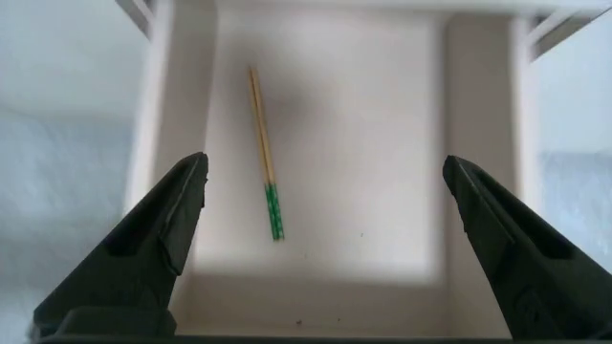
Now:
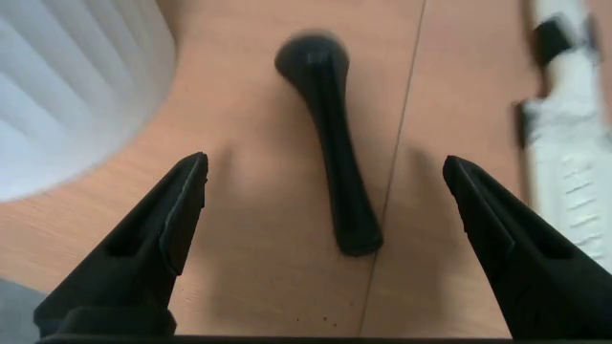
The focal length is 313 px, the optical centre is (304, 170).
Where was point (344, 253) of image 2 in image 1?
out of view
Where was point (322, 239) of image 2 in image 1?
out of view
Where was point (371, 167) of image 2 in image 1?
out of view
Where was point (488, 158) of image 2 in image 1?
out of view
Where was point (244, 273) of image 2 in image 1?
out of view
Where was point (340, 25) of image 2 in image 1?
out of view
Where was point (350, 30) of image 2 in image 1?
out of view
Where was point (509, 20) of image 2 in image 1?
out of view
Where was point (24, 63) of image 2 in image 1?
out of view
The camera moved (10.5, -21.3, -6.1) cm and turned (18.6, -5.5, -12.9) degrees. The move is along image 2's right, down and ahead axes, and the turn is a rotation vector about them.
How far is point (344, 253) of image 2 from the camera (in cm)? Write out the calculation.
Match in image 1: out of view, so can't triangulate
Depth by eye ~ 15.7 cm
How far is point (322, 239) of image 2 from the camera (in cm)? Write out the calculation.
Match in image 1: out of view, so can't triangulate
Depth by eye ~ 16.1 cm
